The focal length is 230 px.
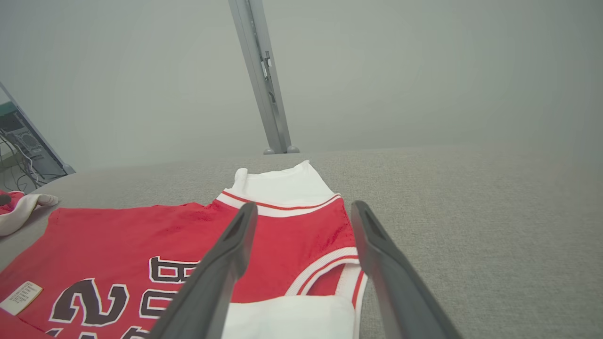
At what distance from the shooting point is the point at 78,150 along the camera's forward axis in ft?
2.941

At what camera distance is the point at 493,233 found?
0.207m

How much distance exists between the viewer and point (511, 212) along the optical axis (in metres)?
0.223

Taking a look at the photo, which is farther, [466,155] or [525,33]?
[525,33]

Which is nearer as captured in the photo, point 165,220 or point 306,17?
point 165,220

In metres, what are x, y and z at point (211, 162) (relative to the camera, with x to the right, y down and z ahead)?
(-0.166, -0.047, 0.429)

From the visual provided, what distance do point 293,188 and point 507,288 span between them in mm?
220

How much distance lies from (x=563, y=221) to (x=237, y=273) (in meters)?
0.294

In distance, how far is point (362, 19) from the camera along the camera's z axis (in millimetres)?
484

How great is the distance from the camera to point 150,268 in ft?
0.732

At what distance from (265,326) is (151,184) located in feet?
1.097

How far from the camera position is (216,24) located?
0.541 metres

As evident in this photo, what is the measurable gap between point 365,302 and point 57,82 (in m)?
1.089

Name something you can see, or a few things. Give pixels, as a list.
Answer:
- computer tower (24, 139)

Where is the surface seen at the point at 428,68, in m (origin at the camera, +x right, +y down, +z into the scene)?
(0.283, -0.265, 0.511)

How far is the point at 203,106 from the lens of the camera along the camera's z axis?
67.7cm

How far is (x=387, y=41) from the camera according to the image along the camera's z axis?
0.497 metres

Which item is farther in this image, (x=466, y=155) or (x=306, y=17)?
(x=306, y=17)
